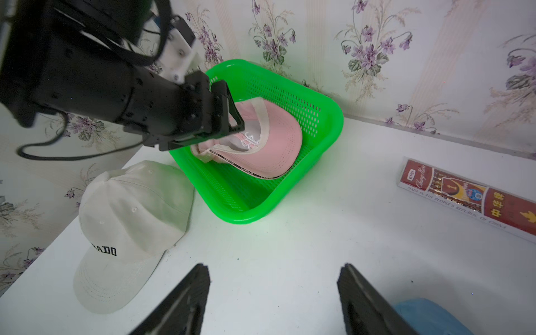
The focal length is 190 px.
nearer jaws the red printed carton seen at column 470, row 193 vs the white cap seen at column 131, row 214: The white cap.
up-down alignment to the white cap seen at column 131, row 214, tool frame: Down by 11.4 cm.
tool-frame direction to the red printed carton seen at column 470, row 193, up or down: Down.
